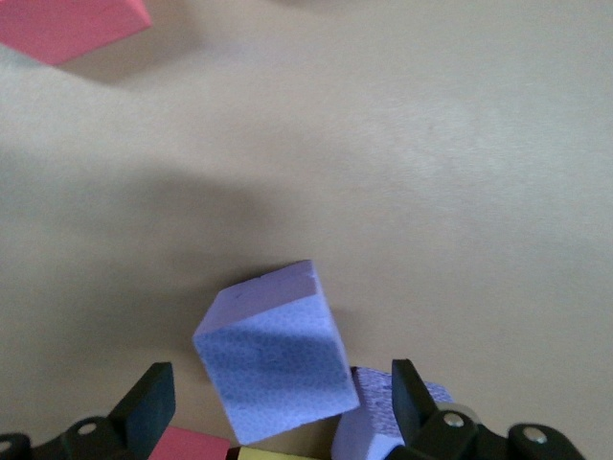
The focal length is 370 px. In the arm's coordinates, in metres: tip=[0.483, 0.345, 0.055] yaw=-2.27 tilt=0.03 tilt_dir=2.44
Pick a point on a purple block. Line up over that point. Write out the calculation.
Purple block: pixel (271, 350)
Where the gripper would land: (284, 366)
Error right in the picture: about -0.005 m
Error up in the picture: about 0.009 m
Picture right, in the arm's axes = (cos(yaw), sin(yaw)) = (cos(-2.27), sin(-2.27)) = (-0.644, -0.765)
Picture up, in the arm's axes = (-sin(yaw), cos(yaw)) = (0.765, -0.644)
Move = error right * picture right + error up * picture up = -0.005 * (-0.644, -0.765) + 0.009 * (0.765, -0.644) = (0.010, -0.002) m
Target = tip + move = (0.483, 0.345) + (0.010, -0.002) = (0.493, 0.343) m
Length of the move = sqrt(0.010^2 + (-0.002)^2) = 0.010 m
Lined up to begin with (within 0.02 m)? 0.010 < 0.02, so yes
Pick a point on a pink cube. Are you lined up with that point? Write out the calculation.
Pink cube: pixel (52, 31)
Where the gripper would land: (284, 366)
Error right in the picture: about -0.105 m
Error up in the picture: about 0.152 m
Picture right, in the arm's axes = (cos(yaw), sin(yaw)) = (cos(-2.27), sin(-2.27)) = (-0.644, -0.765)
Picture up, in the arm's axes = (-sin(yaw), cos(yaw)) = (0.765, -0.644)
Move = error right * picture right + error up * picture up = -0.105 * (-0.644, -0.765) + 0.152 * (0.765, -0.644) = (0.184, -0.018) m
Target = tip + move = (0.483, 0.345) + (0.184, -0.018) = (0.667, 0.327) m
Length of the move = sqrt(0.184^2 + (-0.018)^2) = 0.185 m
Lined up (within 0.02 m)? 0.185 >= 0.02, so no
